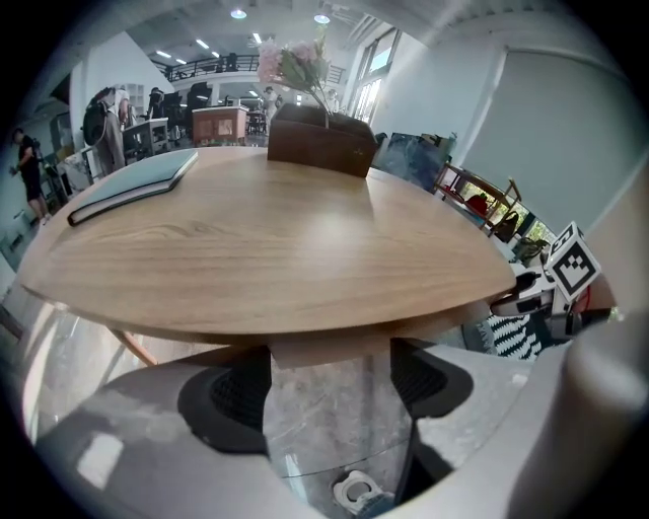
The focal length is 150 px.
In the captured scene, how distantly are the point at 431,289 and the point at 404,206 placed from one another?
106 mm

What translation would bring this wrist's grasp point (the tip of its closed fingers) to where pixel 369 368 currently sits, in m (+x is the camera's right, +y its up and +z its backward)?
(0.126, -0.283, -0.315)

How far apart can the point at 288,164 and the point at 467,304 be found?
0.938 ft

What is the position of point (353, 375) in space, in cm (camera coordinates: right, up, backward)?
(7.8, -34.2, -40.2)

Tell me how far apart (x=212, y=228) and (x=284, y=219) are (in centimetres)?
4.2

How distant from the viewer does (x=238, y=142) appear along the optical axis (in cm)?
141.5

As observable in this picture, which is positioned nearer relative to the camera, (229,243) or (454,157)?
(229,243)

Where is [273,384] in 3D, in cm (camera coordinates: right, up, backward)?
(-14.8, -33.1, -33.9)

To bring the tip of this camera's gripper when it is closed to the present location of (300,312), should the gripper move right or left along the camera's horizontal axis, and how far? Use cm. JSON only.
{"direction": "left", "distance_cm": 1.8}

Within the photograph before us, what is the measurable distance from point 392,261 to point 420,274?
18mm

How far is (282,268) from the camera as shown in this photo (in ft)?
0.23

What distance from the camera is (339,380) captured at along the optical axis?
0.39m

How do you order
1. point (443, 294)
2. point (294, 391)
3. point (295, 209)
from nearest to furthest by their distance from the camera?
1. point (443, 294)
2. point (295, 209)
3. point (294, 391)

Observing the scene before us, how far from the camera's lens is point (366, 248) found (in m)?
0.08

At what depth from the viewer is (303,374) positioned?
1.242ft

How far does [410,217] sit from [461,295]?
0.08m

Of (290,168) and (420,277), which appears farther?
(290,168)

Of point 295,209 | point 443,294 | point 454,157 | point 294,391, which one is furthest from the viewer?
point 454,157

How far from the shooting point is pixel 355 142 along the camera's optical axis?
22.5cm

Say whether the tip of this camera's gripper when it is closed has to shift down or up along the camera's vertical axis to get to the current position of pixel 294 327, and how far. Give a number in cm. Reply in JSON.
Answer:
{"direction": "up", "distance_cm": 2.7}

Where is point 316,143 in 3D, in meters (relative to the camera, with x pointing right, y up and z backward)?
(-0.018, 0.205, -0.220)

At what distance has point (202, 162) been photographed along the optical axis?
0.435 feet

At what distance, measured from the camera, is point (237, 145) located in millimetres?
1424

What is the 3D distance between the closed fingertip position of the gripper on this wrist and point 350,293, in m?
0.05

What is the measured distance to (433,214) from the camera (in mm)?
158

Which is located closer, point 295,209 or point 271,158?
point 295,209
